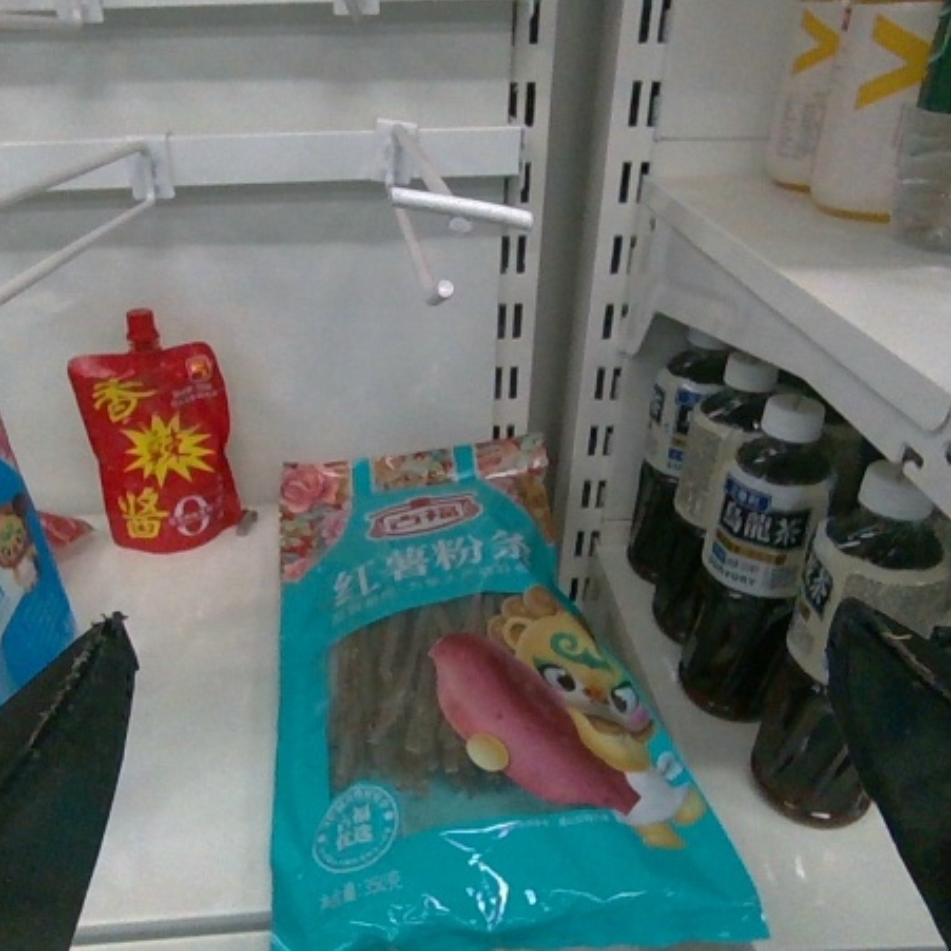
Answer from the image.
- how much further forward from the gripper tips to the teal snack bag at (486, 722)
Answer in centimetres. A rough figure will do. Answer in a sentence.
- In the pointing direction, the distance still to close between the jaws and the teal snack bag at (486, 722) is 21 centimetres.
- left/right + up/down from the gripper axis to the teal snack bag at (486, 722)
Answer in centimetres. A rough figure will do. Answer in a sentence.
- The in-plane displacement from the gripper axis to the teal snack bag at (486, 722) amounts to 4 centimetres right and 24 centimetres down.
